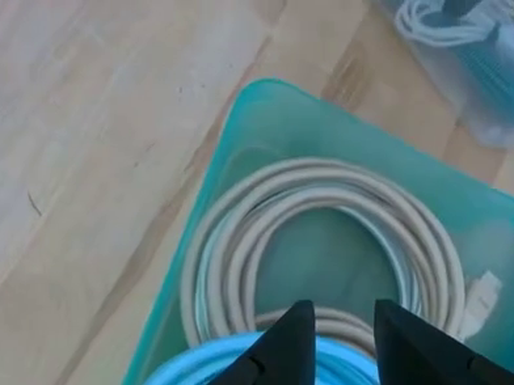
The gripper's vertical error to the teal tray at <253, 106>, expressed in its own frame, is 0.04 m up.
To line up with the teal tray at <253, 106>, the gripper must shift left.
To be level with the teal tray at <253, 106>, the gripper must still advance 0.18 m.
